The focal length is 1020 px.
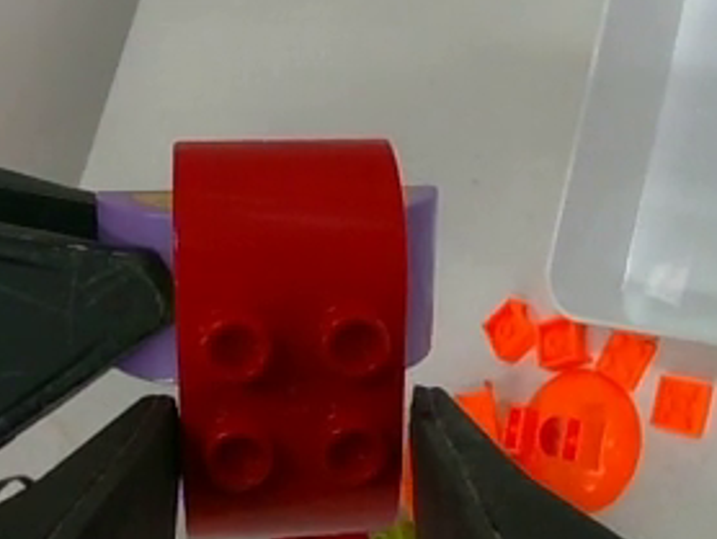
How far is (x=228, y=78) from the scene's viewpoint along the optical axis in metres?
0.56

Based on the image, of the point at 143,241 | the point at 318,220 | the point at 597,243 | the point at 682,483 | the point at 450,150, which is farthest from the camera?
the point at 450,150

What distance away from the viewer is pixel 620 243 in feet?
1.07

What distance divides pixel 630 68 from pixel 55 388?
8.55 inches

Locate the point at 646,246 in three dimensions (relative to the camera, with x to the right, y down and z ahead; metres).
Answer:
(0.091, -0.007, 0.326)

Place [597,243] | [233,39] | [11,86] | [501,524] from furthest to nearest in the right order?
[11,86] → [233,39] → [597,243] → [501,524]

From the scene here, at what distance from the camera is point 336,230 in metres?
0.14

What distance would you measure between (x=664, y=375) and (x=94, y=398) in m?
0.38

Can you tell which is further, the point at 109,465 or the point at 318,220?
the point at 318,220

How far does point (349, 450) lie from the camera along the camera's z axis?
0.458ft

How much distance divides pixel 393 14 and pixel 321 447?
353mm

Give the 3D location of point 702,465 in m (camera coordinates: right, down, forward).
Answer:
(0.099, 0.057, 0.296)

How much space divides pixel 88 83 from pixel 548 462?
0.54 m

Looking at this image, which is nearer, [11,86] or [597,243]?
[597,243]

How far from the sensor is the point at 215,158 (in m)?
0.14

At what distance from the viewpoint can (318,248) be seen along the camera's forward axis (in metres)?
0.13

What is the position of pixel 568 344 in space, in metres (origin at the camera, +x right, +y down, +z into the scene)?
(0.069, 0.024, 0.335)

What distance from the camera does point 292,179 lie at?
0.14 m

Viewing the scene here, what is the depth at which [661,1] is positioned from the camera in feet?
1.07

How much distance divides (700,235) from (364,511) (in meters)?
0.20

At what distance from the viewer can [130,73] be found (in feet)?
2.20

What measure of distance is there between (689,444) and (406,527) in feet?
0.35

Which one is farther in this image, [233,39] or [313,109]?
[233,39]
